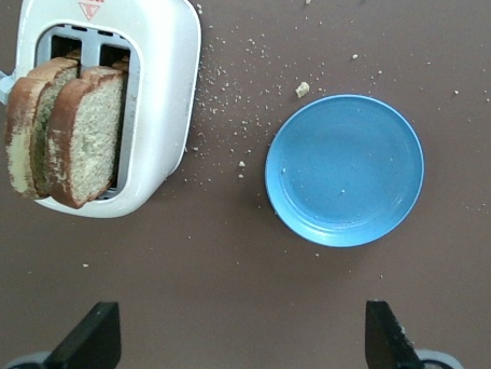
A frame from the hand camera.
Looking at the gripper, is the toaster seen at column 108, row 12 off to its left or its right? Left, judging by the image.
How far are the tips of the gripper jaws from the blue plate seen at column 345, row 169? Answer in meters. I estimate 0.387 m.
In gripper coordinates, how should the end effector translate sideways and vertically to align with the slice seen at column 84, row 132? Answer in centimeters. The sideways and vertical offset from the gripper's axis to the slice seen at column 84, row 132 is 12.8 cm to the left and 6.4 cm up.
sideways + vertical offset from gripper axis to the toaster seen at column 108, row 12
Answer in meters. It's 0.122 m to the left and 0.160 m up in the gripper's frame.
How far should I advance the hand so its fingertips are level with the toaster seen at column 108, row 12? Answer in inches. That'd be 7.4 in.
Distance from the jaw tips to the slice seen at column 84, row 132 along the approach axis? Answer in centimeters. About 15.1 cm along the axis.
